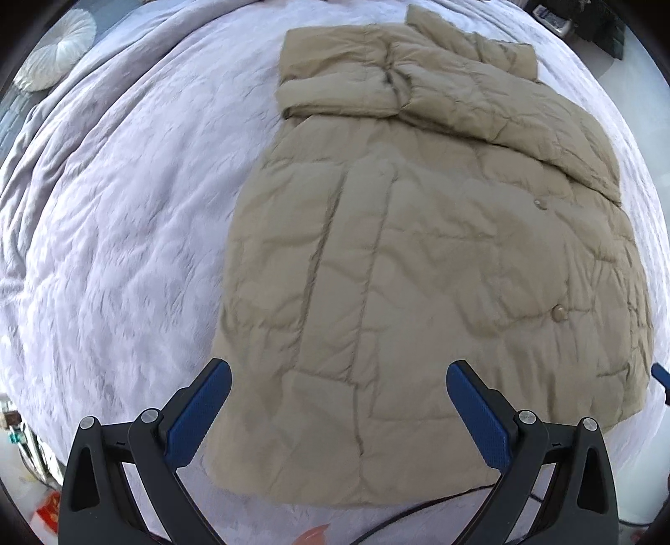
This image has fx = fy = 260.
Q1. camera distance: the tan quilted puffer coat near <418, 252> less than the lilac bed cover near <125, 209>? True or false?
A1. true

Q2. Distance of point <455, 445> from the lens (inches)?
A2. approximately 5 inches

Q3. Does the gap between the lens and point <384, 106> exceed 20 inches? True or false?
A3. false

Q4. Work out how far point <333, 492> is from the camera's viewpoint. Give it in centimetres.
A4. approximately 13 centimetres

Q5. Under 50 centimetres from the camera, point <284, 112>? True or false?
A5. true

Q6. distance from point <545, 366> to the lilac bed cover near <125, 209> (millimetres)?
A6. approximately 438 millimetres

